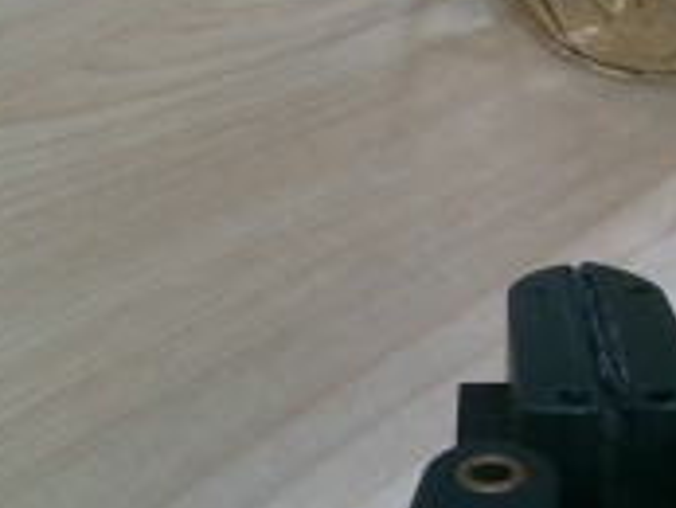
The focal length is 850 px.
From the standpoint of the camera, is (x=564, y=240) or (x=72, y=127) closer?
(x=564, y=240)

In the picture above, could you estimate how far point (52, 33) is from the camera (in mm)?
220

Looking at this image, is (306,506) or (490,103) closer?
(306,506)

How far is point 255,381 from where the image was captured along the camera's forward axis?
0.557 ft

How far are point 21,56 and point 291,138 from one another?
0.069 meters

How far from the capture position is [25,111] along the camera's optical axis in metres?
0.209

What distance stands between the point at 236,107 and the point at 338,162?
2.9cm

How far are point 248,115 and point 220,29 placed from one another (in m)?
0.028

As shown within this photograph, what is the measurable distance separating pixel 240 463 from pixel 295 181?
2.49 inches

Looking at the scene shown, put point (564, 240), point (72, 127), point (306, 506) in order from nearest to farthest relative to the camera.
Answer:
point (306, 506) < point (564, 240) < point (72, 127)

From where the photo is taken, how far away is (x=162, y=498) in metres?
0.160

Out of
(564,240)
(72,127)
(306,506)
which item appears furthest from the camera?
(72,127)

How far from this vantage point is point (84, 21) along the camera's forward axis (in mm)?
221

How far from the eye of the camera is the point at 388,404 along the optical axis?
16.4cm

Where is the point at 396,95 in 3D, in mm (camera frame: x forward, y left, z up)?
(201, -14, 37)

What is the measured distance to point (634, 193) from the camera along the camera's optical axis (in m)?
0.182

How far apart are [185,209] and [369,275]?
4.3 centimetres

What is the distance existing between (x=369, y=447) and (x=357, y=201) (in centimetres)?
5.5

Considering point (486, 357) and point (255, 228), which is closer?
point (486, 357)

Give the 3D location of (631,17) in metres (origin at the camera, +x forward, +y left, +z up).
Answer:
(0.184, -0.066, 0.053)

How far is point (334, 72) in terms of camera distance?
0.678ft

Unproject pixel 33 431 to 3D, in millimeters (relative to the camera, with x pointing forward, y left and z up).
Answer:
(170, 56, -34)

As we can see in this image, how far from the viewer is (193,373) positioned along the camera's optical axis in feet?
0.564
